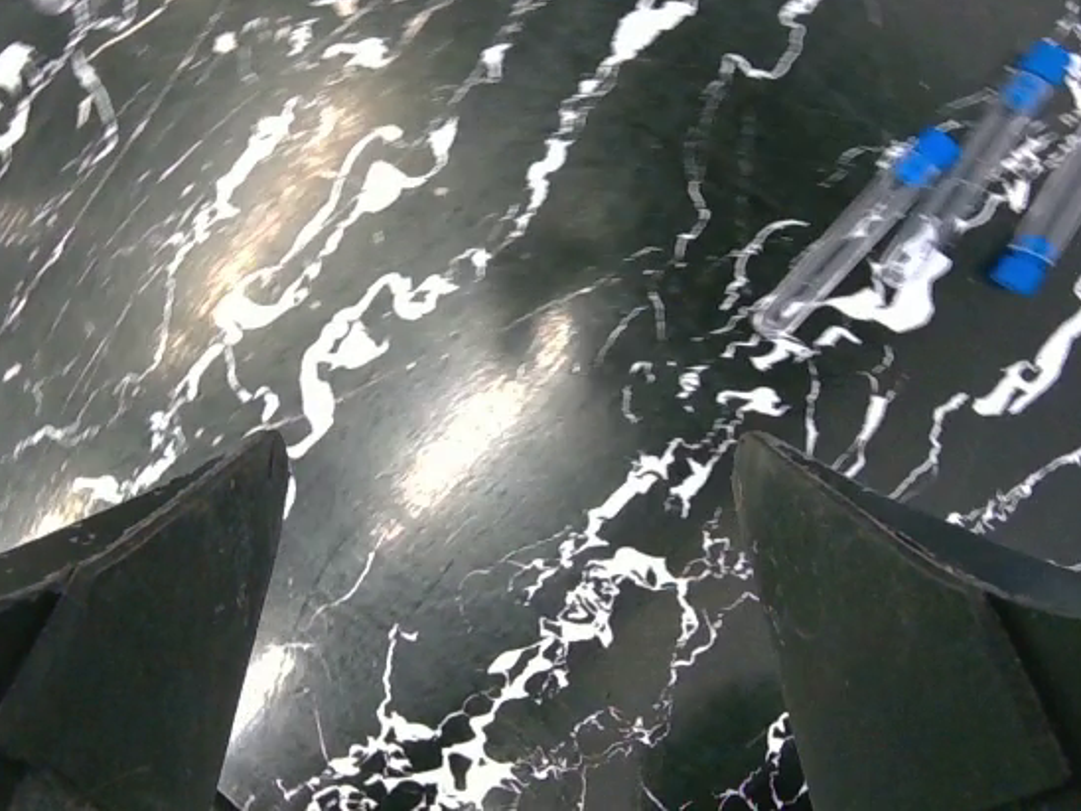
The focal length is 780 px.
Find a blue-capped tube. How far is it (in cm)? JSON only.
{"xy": [878, 208], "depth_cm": 26.1}
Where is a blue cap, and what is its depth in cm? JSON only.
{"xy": [936, 150], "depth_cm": 24.6}
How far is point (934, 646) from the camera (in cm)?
7.6
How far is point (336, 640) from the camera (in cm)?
31.9
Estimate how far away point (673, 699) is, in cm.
30.1
